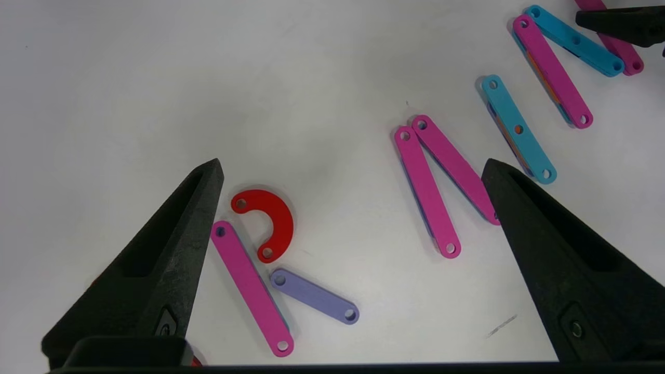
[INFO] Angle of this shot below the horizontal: 84 degrees
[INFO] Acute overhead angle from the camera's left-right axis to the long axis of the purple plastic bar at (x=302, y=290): 28 degrees
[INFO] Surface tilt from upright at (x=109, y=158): 90 degrees
